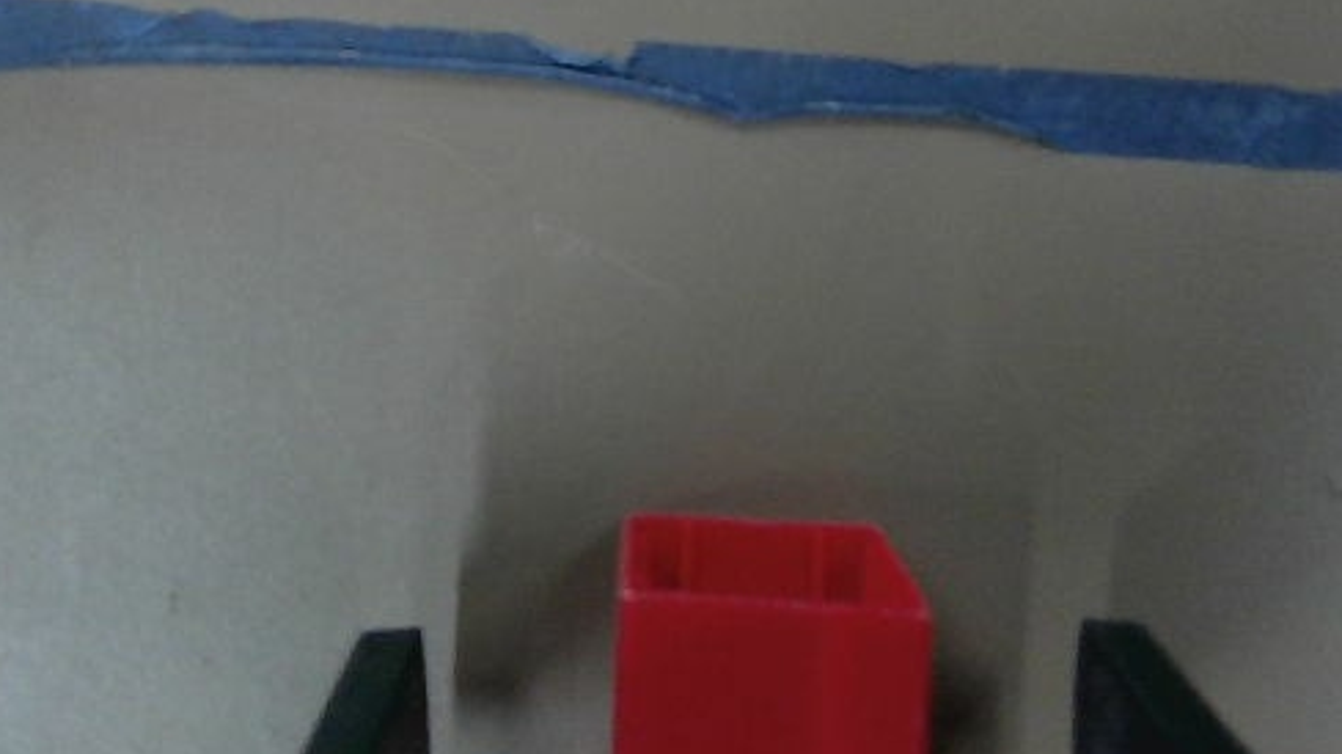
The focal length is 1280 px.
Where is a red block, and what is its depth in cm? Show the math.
Location: (771, 639)
Edge pixels: (617, 693), (928, 701)
Apparent size = √((928 - 617)² + (701 - 693)²) = 311 px
Actual size ≈ 3.1 cm
Depth = focal length × actual size / apparent size = 1280 × 3.1 / 311 = 12.8 cm
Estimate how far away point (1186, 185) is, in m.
0.157
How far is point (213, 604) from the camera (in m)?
0.158
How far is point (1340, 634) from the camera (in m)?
0.158
